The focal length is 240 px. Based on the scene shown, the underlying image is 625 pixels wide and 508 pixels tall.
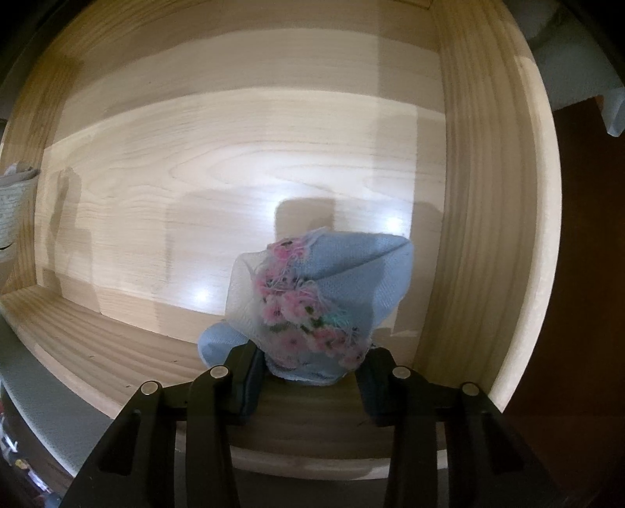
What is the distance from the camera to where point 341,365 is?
0.086m

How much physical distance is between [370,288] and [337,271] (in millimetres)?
13

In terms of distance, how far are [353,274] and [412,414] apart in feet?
0.168

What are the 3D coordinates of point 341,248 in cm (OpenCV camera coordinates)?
(1.2, -0.6, 8.3)

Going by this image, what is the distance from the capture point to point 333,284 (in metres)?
0.084

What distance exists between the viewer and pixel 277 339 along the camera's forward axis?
3.41 inches

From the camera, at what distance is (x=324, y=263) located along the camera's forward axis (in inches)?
3.28

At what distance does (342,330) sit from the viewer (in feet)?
0.277

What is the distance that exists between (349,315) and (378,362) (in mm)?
22

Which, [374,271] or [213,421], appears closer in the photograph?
[213,421]

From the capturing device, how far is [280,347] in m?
0.087

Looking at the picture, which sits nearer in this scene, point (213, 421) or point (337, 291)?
point (213, 421)

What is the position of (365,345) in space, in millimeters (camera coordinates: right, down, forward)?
(22, 30, 85)

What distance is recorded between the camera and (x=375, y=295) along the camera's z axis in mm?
84

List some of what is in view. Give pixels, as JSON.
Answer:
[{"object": "drawer", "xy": [195, 156]}]

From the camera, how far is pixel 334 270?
83 millimetres

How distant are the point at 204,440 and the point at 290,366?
48 mm
